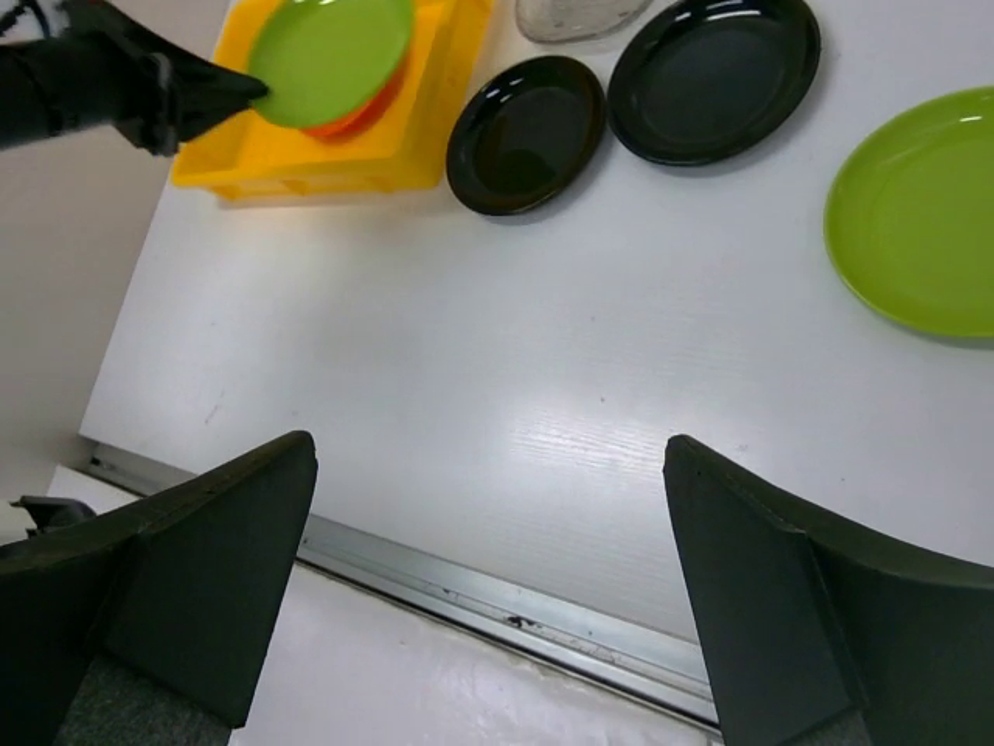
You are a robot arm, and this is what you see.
If the robot picked up the lime green plate at (909,213), it would carry it to the black plate at (712,76) by moving it to the left in the frame.
In image terms, the vertical direction the black plate at (712,76) must move to reach the lime green plate at (909,213) is down.
